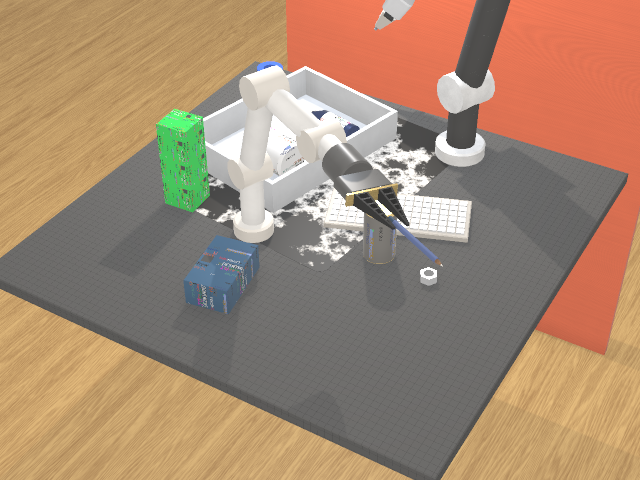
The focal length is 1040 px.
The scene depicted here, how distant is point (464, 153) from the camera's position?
91.79 inches

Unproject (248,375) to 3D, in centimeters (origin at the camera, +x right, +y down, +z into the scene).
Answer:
(-12.8, 24.2, 185.3)

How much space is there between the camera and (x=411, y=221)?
2.169 m

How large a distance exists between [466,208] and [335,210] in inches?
10.94

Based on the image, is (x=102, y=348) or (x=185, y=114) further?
(x=102, y=348)

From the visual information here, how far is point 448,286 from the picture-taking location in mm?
2036

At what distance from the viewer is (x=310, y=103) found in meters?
2.560

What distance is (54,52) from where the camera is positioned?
425.2cm

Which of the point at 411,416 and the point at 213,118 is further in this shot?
the point at 213,118

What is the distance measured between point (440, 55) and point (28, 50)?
224.3 centimetres

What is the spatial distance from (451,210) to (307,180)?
318mm

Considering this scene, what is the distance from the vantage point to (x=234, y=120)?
244.1 cm

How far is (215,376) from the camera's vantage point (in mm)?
1852

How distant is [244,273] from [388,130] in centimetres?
59.2

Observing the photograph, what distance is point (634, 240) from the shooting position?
3289 millimetres

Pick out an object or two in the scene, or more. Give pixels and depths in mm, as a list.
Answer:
- nut [429, 273]: 2055 mm

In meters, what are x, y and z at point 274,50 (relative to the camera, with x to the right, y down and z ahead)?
(-0.186, -0.776, 4.257)

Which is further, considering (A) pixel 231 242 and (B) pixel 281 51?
(B) pixel 281 51
